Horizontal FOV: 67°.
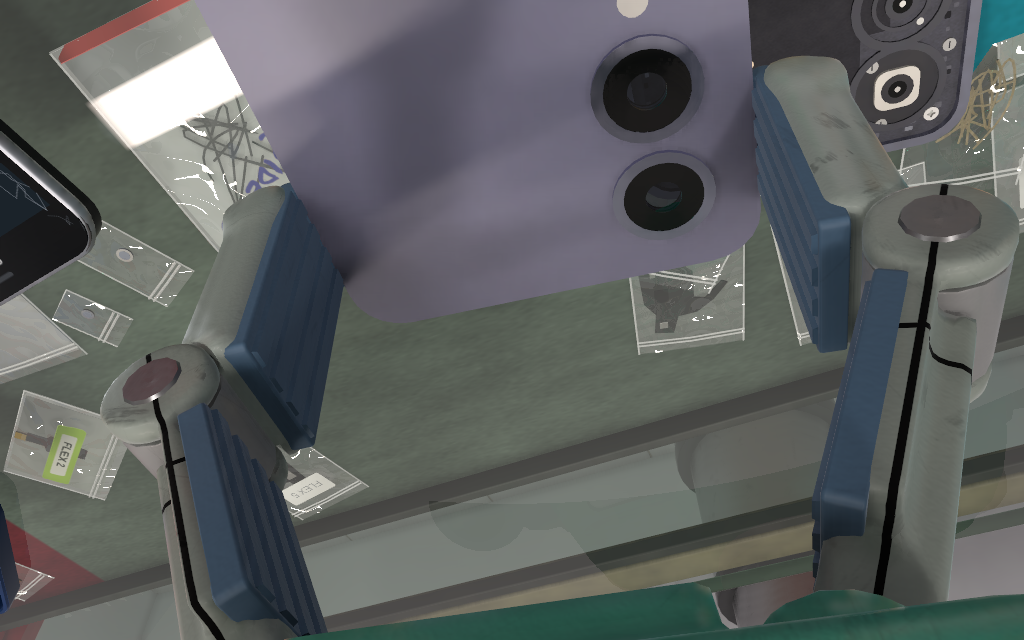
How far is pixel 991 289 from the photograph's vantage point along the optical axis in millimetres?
80

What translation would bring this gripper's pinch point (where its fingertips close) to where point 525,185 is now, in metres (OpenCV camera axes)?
(-0.001, -0.005, 0.003)

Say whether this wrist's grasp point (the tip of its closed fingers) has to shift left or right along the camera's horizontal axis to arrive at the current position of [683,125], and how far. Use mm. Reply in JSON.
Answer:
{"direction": "right", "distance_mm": 24}

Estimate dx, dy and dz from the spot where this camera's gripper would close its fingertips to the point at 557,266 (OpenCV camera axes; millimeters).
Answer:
(5, 8, 14)

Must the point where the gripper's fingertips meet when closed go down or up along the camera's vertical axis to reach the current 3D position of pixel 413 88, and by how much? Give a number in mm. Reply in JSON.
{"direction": "up", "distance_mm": 18}

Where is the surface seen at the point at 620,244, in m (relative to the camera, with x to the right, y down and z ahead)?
(0.019, -0.013, 0.137)

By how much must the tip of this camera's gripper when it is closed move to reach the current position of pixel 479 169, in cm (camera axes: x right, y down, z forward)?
(-0.8, -0.7, 0.1)

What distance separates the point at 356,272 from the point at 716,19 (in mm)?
74

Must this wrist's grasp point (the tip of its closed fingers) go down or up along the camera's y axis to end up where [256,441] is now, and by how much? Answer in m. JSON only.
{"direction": "down", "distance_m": 0.034}

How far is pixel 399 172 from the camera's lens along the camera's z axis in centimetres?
12.7

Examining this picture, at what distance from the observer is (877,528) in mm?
64

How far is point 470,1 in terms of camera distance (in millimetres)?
109

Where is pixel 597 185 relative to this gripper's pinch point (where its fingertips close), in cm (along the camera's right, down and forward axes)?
(1.2, -0.5, 0.3)

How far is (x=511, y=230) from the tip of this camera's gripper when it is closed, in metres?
0.01

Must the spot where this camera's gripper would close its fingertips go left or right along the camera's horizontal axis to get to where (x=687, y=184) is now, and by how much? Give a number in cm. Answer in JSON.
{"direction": "right", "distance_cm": 2.6}

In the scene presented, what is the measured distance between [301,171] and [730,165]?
7.1cm

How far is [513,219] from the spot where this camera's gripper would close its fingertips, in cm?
0.8

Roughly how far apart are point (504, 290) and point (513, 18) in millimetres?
50

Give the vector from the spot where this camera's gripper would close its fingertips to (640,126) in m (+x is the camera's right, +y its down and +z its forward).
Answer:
(0.017, -0.013, -0.005)

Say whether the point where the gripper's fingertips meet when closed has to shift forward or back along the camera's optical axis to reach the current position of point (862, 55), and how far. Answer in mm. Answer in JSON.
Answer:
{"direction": "forward", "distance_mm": 43}
